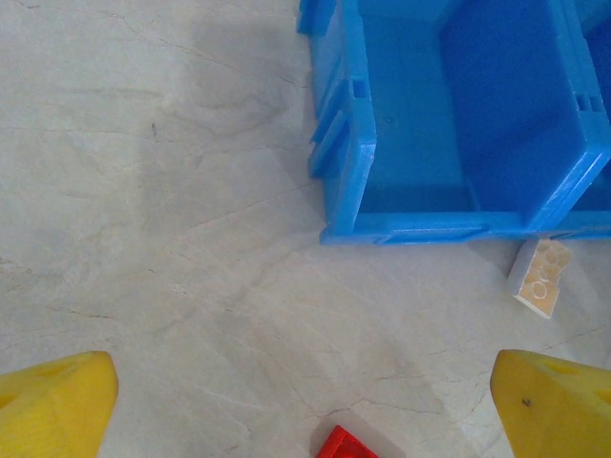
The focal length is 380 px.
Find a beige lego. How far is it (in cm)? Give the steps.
Location: (533, 281)
Endpoints: (514, 267), (558, 282)
Span in the image = sqrt((558 - 514)**2 + (282 - 267)**2) = 46 px
Actual span ~ 3.5 cm
Distance from the camera = focal length * actual span / span in the image = 380 * 3.5 / 46 = 28.9 cm
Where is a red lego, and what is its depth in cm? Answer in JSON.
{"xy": [342, 444], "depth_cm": 24.1}
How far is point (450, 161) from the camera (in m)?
0.326
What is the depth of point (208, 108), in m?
0.297
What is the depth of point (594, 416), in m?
0.062
